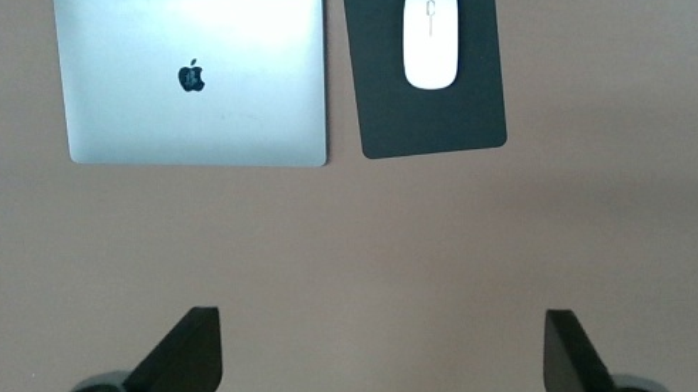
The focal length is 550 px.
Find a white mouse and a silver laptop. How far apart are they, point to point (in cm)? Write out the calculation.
White mouse: pixel (430, 16), depth ≈ 58.4 cm
Silver laptop: pixel (189, 70), depth ≈ 61.6 cm
Offset across the image ≈ 27.4 cm
Depth offset = 61.6 − 58.4 = 3.2 cm
Total distance = √(offset across the image² + depth offset²) = √(27.4² + 3.2²) = 27.6 cm
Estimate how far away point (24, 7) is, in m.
0.622
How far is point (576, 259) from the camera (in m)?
0.641
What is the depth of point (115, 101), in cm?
62.9
